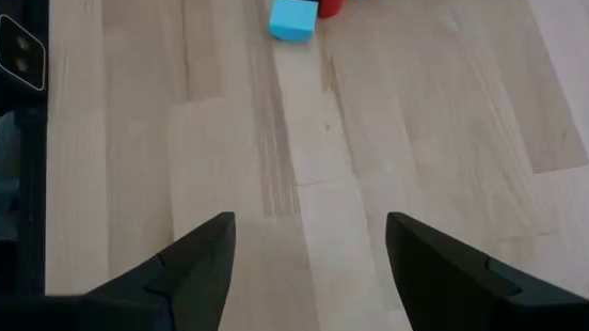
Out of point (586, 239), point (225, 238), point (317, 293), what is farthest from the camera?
point (586, 239)

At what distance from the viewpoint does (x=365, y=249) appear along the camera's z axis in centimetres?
25.4

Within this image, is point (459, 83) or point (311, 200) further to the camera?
point (459, 83)

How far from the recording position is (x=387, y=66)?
0.961ft

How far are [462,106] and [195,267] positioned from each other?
27.8 cm

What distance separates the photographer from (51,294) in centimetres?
22.9

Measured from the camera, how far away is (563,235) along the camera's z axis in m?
0.268

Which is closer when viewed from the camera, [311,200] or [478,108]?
[311,200]

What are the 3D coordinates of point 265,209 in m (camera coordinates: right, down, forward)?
(-0.022, 0.033, 0.256)

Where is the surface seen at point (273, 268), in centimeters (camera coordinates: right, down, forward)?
(-1.5, 7.3, 24.6)

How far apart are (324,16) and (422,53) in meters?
0.088

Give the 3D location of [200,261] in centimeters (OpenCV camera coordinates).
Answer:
(-2.0, 2.0, 7.2)

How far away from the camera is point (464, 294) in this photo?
2.75 inches

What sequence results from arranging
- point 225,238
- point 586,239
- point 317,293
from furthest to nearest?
point 586,239, point 317,293, point 225,238

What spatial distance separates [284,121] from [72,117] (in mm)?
166

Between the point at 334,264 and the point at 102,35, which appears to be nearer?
the point at 334,264

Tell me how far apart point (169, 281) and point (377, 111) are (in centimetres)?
24.5

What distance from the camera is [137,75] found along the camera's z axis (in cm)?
27.4

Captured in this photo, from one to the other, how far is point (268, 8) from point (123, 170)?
0.594 ft

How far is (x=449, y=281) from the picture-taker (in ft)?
0.245

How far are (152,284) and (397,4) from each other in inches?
12.53

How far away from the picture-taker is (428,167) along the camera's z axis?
27.4cm

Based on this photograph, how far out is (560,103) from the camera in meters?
0.296
